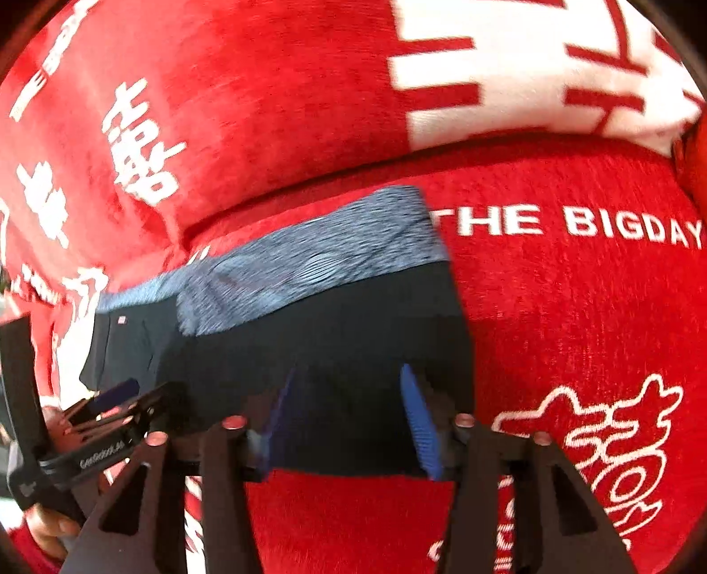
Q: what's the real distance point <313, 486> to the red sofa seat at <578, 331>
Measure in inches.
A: 8.3 inches.
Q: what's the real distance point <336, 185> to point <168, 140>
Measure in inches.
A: 6.7 inches.
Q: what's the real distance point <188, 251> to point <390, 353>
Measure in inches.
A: 13.0 inches.
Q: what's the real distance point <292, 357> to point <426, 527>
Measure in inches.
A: 5.8 inches.
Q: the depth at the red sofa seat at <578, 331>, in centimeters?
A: 13.2 centimeters.
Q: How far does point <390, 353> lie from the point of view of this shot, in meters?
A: 0.152 meters.
